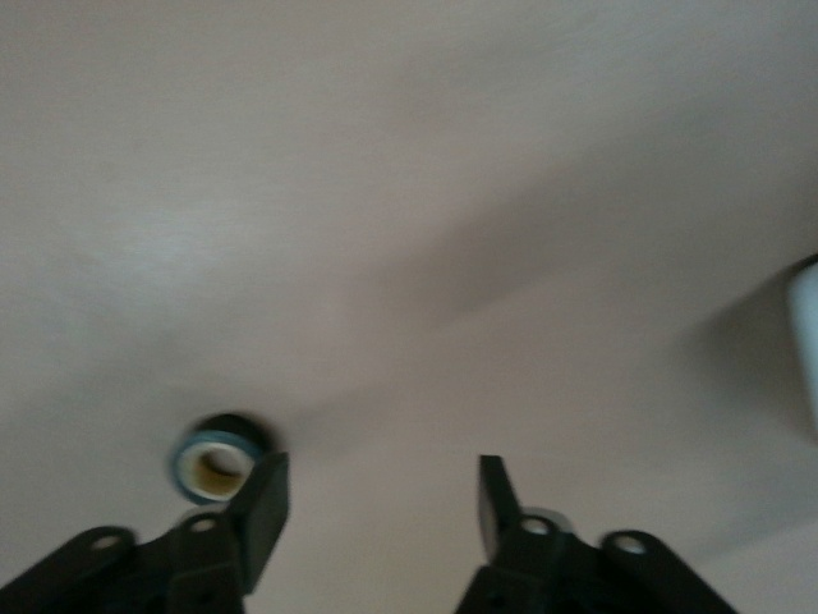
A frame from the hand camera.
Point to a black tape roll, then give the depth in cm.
217,459, 28.8 centimetres
